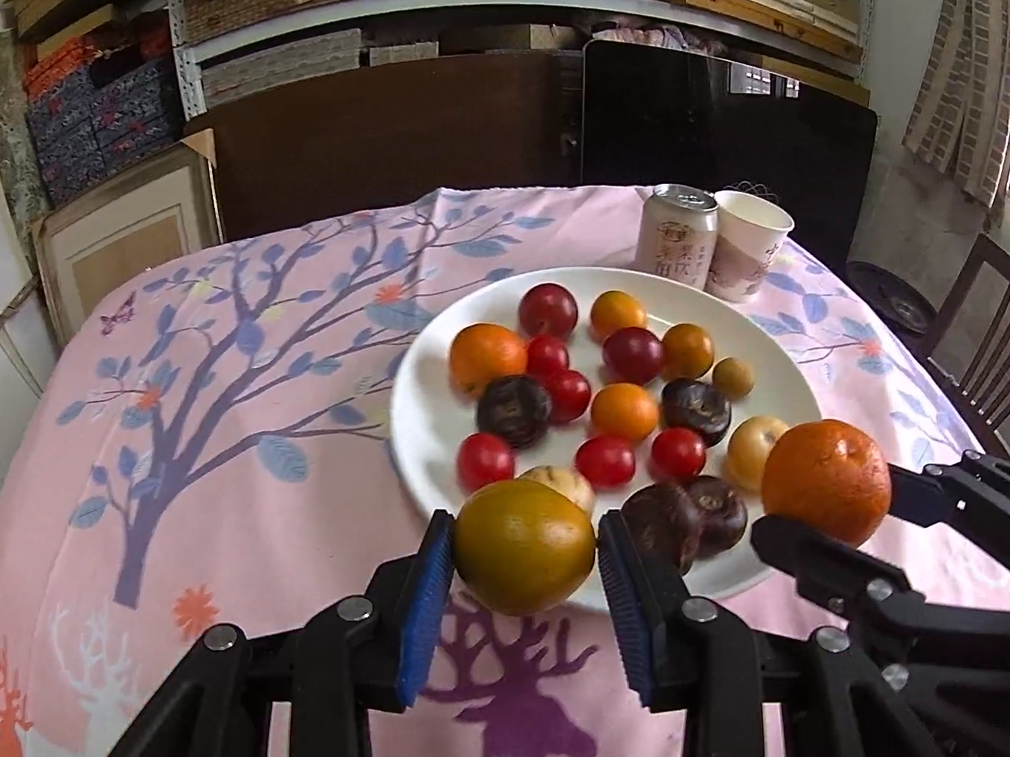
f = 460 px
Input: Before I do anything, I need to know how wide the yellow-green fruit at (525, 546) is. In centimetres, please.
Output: 3.7 centimetres
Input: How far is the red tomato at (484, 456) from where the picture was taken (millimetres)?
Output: 217 millimetres
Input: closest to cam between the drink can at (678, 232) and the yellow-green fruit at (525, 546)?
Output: the yellow-green fruit
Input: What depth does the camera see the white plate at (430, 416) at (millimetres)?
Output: 252 millimetres
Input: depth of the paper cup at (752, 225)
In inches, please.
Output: 11.9 inches
